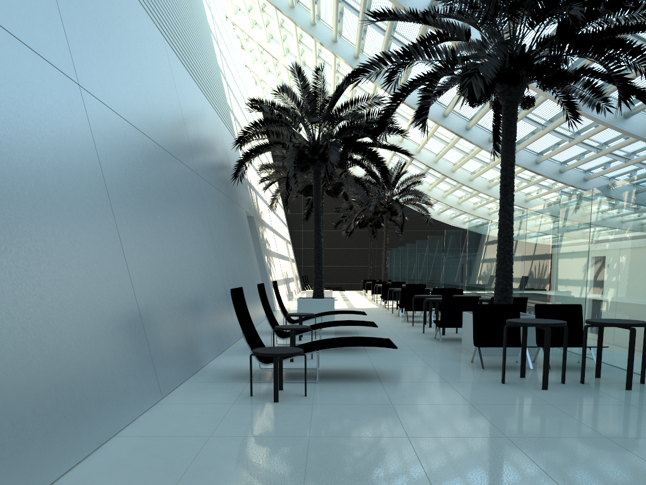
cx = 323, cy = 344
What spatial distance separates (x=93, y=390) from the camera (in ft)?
14.4

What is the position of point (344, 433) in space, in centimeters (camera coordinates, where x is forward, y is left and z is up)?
(466, -18, -75)

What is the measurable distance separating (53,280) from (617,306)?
7.29 meters

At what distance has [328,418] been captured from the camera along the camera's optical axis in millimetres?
5145

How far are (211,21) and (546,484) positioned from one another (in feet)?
66.3

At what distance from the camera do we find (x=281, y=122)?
47.3 ft

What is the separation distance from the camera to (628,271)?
7.60 m

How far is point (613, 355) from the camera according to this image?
799cm

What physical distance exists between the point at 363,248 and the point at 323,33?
20.2 meters

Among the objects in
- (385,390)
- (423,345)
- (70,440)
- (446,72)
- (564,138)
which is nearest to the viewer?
(70,440)

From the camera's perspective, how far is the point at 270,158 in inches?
1406

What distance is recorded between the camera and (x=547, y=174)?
66.8 feet

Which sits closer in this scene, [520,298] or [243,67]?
[520,298]

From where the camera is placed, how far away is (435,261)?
2000cm

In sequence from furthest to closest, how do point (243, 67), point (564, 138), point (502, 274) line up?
point (243, 67)
point (564, 138)
point (502, 274)

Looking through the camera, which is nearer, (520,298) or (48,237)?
(48,237)

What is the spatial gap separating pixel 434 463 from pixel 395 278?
28.0 meters

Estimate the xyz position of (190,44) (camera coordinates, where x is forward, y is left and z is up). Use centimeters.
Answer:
(1321, 317, 721)

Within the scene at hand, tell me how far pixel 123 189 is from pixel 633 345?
605 centimetres

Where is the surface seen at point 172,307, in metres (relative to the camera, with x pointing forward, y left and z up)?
(7.02, 1.92, 0.47)

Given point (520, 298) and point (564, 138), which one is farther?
point (564, 138)

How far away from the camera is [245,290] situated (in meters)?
13.2

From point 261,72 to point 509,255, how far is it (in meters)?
27.1
